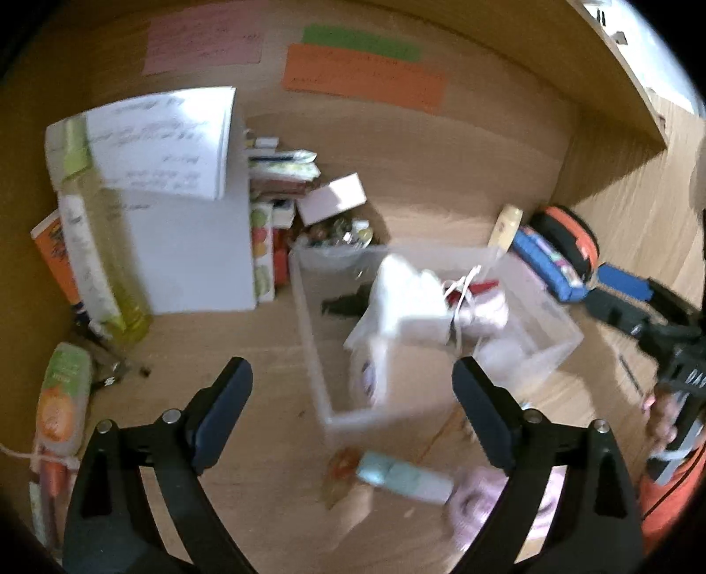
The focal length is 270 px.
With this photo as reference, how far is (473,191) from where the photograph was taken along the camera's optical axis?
1.282 feet

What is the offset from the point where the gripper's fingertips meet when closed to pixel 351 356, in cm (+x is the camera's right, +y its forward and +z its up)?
(-0.1, 11.1, -2.9)

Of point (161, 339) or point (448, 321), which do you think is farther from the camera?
point (161, 339)

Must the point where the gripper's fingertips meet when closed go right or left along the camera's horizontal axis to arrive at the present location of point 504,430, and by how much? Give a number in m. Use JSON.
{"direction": "right", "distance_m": 0.045}

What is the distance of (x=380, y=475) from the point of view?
15.1cm

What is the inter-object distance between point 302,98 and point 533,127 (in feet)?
1.248

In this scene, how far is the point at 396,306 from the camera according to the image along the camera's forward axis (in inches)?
7.12

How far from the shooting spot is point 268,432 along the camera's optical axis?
175 mm

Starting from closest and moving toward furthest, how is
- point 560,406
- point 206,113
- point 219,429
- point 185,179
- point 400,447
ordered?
point 219,429, point 206,113, point 185,179, point 400,447, point 560,406

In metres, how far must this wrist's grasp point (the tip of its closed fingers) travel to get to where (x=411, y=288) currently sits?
0.072

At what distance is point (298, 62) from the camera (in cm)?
22.3

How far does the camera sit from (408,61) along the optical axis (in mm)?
242

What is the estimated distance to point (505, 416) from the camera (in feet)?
0.216

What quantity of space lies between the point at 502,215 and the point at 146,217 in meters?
0.512

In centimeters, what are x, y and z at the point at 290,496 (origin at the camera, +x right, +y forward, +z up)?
(-4.2, 13.9, -14.3)

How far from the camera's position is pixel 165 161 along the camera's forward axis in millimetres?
128

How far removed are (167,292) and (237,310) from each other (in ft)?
0.260

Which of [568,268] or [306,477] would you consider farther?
[568,268]

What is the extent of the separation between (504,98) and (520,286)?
0.289m

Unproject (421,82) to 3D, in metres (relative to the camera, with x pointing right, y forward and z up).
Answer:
(0.087, 0.264, 0.258)

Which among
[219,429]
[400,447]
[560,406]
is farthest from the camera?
[560,406]

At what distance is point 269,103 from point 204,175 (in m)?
0.180

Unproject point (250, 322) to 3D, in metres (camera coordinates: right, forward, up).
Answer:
(-0.101, 0.256, -0.036)

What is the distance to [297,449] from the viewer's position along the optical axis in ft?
0.553

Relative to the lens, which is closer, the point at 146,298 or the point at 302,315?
the point at 302,315

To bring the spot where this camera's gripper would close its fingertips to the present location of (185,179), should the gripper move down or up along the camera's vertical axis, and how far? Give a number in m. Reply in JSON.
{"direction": "up", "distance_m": 0.101}

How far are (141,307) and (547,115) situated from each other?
2.162ft
